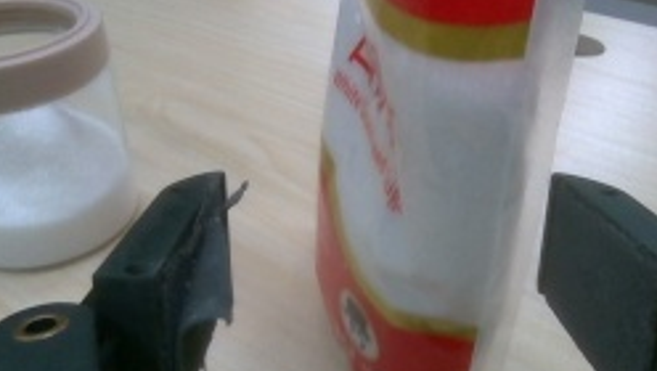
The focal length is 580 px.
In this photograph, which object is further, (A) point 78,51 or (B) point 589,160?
(B) point 589,160

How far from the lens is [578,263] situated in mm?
92

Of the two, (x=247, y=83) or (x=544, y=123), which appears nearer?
(x=544, y=123)

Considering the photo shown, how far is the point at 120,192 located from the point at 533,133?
19.4cm

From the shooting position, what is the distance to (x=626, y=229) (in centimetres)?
8.0

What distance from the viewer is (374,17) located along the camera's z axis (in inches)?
4.55

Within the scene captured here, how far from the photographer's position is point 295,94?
1.198 feet

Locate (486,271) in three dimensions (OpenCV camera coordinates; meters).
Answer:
(0.034, 0.018, 0.124)

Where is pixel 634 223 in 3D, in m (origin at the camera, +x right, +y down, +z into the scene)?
(0.044, 0.005, 0.082)

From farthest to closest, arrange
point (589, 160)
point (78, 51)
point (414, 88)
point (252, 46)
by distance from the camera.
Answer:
point (252, 46) → point (589, 160) → point (78, 51) → point (414, 88)

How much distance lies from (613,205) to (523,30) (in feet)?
0.104

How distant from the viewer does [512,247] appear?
11.3 centimetres

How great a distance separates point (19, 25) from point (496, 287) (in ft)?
0.724

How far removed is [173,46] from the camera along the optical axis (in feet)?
1.390

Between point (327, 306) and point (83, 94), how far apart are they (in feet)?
0.393

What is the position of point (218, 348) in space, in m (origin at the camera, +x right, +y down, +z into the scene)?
(-0.040, 0.059, 0.211)

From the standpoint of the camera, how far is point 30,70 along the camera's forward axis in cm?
19.4

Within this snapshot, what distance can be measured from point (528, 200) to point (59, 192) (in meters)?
0.187

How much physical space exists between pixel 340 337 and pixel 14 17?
0.188 metres

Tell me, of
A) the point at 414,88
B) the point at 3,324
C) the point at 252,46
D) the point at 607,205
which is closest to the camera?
the point at 3,324

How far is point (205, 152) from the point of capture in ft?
1.025

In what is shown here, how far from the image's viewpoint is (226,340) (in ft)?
0.701
